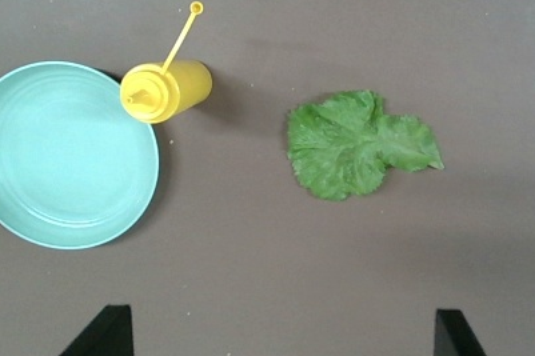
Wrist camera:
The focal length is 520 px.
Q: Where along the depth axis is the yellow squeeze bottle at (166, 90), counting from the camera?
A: 39.6 cm.
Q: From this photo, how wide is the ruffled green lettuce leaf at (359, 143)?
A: 14.5 cm.
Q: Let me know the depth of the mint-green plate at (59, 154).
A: 54.8 cm.
